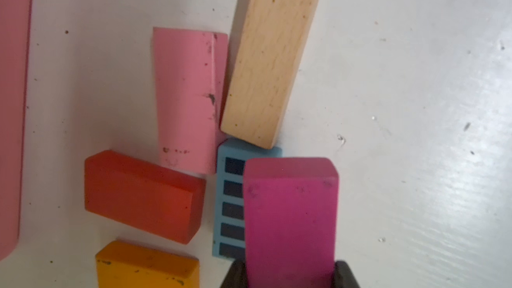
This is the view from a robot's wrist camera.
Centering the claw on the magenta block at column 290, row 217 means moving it 0 mm to the left and 33 mm up.
